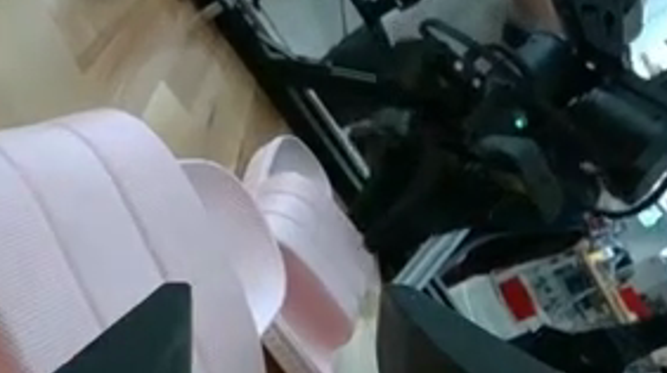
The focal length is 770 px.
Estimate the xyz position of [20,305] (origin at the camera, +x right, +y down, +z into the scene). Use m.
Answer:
(-0.066, 0.025, 0.154)

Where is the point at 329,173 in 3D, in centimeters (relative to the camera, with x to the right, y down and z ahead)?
(-0.7, -1.4, 82.1)

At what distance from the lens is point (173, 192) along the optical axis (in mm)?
203

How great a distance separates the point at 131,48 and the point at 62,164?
0.362 metres

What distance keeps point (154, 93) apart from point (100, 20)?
61 millimetres

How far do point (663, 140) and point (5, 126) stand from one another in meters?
0.426

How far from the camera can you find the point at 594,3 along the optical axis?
0.550 m

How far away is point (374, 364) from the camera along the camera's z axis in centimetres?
65.1

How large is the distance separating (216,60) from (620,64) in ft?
1.081

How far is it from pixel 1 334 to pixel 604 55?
1.624 ft

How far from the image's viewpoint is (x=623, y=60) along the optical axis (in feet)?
1.828

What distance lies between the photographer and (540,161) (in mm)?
547

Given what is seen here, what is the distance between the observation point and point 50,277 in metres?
0.163

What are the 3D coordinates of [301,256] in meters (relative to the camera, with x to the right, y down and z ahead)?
(-0.021, 0.042, 0.465)

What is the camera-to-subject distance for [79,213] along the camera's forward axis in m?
0.177

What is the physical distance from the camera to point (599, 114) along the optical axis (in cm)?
54.8

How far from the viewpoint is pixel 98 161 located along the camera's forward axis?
18.9 centimetres

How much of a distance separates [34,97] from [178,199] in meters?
0.128
